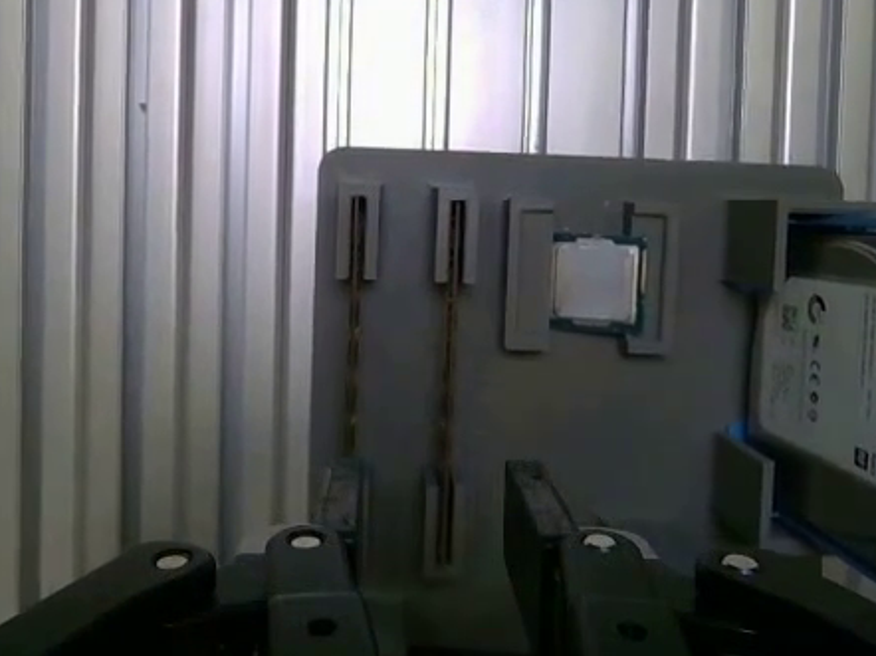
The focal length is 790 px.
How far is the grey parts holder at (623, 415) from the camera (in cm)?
31.2
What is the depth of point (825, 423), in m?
0.26
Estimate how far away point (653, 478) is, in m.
0.31
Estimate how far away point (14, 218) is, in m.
0.31
